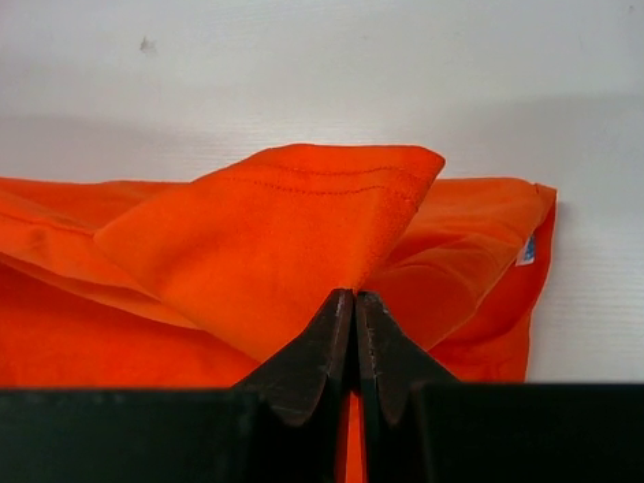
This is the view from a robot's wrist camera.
From where the picture was taken, the surface at column 594, row 114 is about 13.3 in away.
From where the picture was taken, the surface at column 319, row 359 is about 3.6 in away.
From where the picture was taken, the surface at column 533, row 244 is about 12.9 in away.
From where the picture was taken, the surface at column 279, row 255 is about 6.9 in away.
From where the picture was taken, the surface at column 227, row 29 is about 17.6 in away.
From where the picture was taken, the surface at column 484, row 11 is about 14.7 in away.
